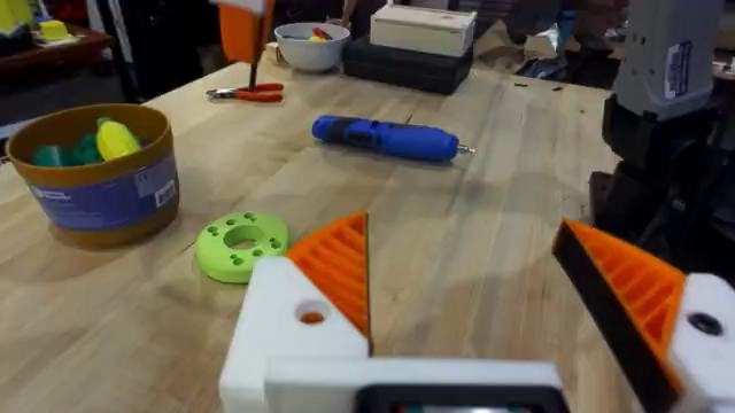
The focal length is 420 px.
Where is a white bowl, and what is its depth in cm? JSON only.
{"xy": [312, 56], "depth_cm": 81.3}
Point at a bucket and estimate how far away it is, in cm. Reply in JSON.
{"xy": [108, 201], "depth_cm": 37.5}
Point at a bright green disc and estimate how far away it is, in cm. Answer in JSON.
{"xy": [254, 230], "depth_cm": 41.9}
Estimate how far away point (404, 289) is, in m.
0.386
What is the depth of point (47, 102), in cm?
279.5
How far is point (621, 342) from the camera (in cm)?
15.2
